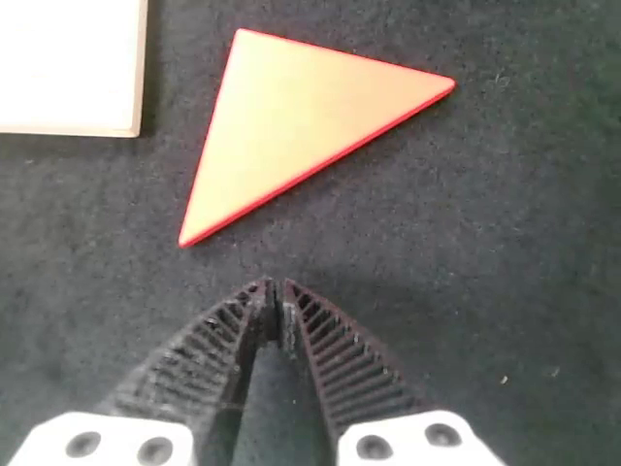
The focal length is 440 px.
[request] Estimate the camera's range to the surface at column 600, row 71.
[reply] 5.4 in
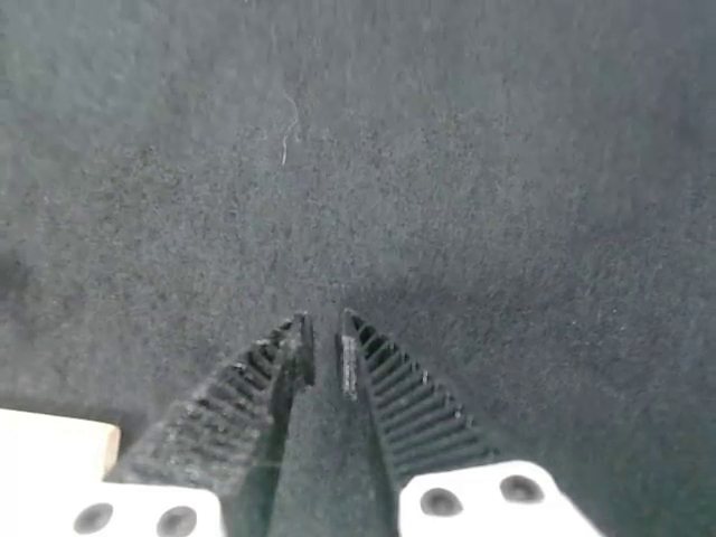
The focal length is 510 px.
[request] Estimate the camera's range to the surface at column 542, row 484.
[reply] 2.9 in
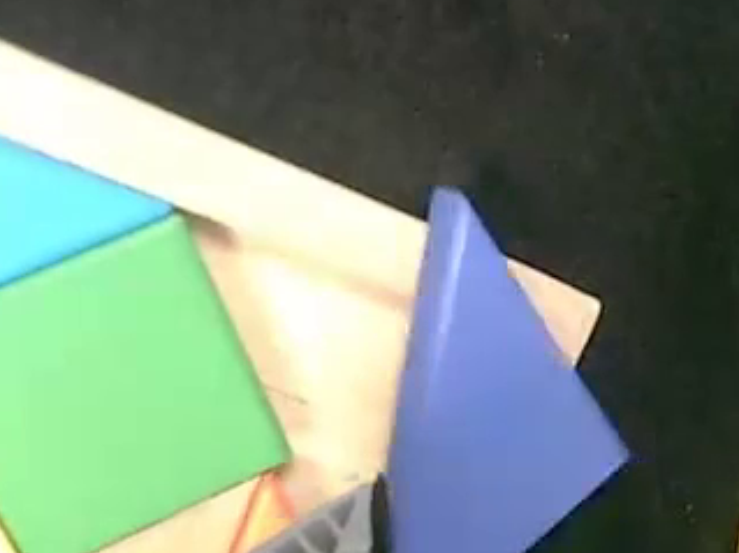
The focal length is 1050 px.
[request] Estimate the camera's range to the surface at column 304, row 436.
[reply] 5.8 in
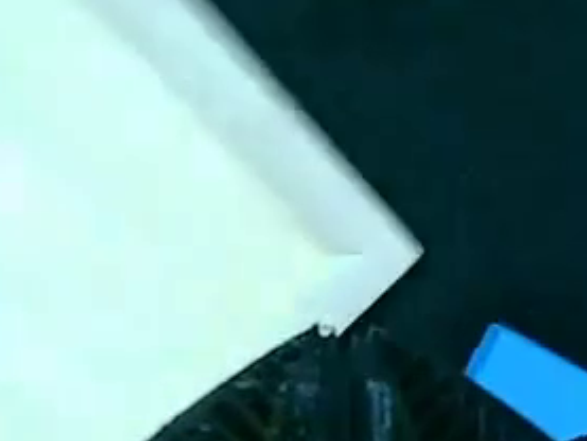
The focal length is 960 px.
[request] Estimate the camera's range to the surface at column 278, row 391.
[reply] 4.6 in
